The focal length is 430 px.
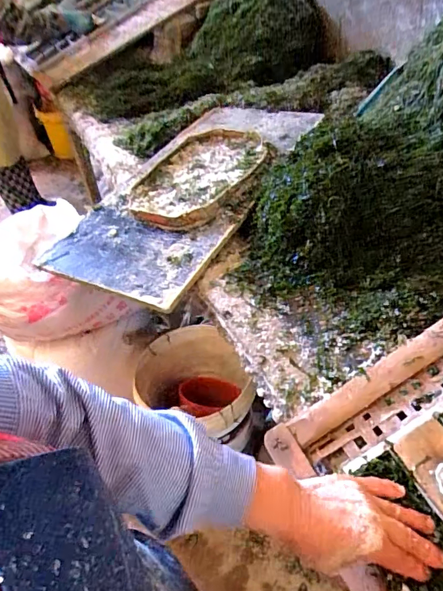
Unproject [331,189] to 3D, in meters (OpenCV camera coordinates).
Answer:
(0.187, -0.181, 0.734)

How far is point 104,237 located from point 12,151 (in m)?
1.46

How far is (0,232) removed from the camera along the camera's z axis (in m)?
1.12

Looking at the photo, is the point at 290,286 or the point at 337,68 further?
the point at 337,68

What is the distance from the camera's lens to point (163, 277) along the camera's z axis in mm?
766

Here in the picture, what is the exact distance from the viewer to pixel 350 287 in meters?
0.72

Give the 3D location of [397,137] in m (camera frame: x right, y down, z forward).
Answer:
(0.353, -0.316, 0.866)

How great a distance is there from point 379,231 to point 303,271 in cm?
14.8

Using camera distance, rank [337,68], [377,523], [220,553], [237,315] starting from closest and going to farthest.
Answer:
[377,523], [237,315], [220,553], [337,68]

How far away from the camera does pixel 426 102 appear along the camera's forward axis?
0.89 meters

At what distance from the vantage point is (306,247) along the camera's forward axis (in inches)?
29.56

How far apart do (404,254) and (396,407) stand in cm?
33.3

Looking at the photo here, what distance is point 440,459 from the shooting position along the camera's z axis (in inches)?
16.69

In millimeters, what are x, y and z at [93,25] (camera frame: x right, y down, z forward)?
(-578, -1223, 1961)

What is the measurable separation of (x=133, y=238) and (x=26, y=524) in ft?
2.37

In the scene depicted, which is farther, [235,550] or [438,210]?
[235,550]

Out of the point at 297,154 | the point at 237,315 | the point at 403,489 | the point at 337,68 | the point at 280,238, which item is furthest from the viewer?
the point at 337,68

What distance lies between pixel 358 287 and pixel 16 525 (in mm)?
635

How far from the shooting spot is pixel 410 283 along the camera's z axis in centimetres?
68.2

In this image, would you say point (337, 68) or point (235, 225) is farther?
point (337, 68)

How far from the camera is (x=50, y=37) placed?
6.567 ft

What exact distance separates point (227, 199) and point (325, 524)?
2.174 ft

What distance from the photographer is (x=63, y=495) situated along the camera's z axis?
0.20m
